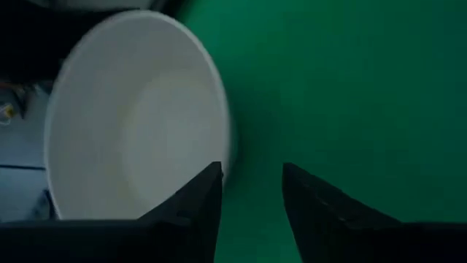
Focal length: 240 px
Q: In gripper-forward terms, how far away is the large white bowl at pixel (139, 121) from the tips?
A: 9.2 centimetres.
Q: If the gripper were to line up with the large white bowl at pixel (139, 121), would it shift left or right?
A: Left.
